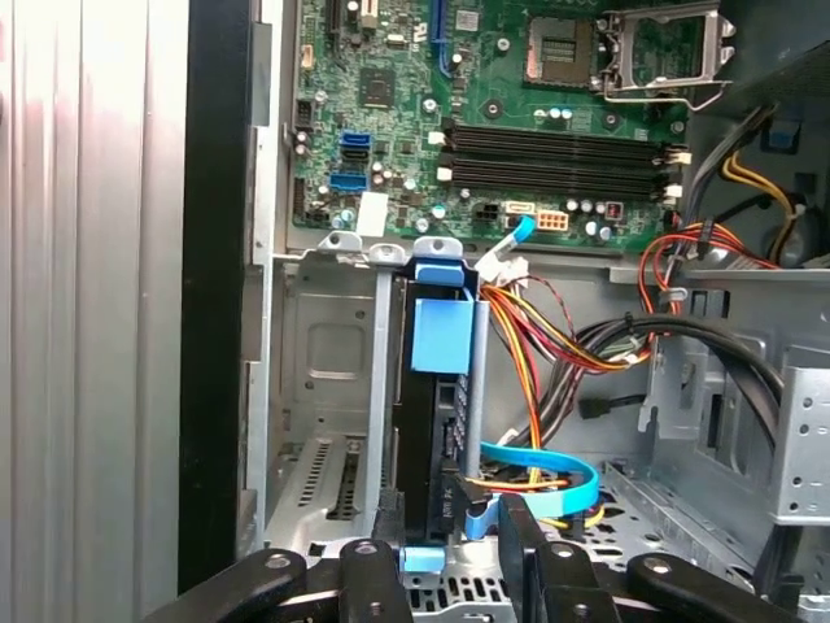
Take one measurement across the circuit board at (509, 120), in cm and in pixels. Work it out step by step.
True span: about 23.9 cm
Opposite edges: (294, 113), (683, 127)
Apparent span = sqrt((683 - 294)^2 + (127 - 113)^2) = 389 px
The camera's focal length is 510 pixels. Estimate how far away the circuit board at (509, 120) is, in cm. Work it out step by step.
Distance from the camera = focal length * true span / apparent span = 510 * 23.9 / 389 = 31.3 cm
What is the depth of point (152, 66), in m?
0.319
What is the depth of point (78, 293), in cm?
32.8
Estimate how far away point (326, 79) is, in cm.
30.5
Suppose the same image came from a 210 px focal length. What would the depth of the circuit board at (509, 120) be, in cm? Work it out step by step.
Distance from the camera = focal length * true span / apparent span = 210 * 23.9 / 389 = 12.9 cm
